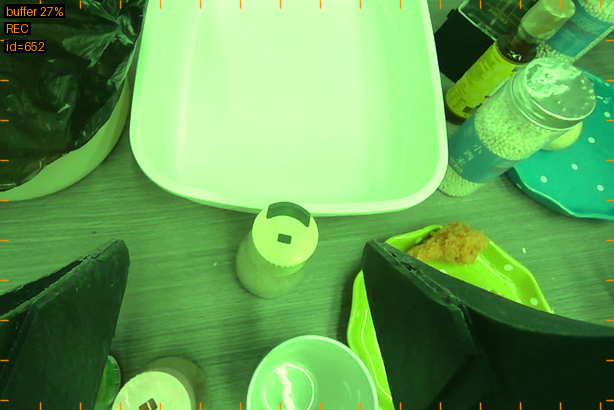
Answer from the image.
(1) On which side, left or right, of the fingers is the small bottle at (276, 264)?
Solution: Right.
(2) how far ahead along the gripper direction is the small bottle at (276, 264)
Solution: 0.058 m.
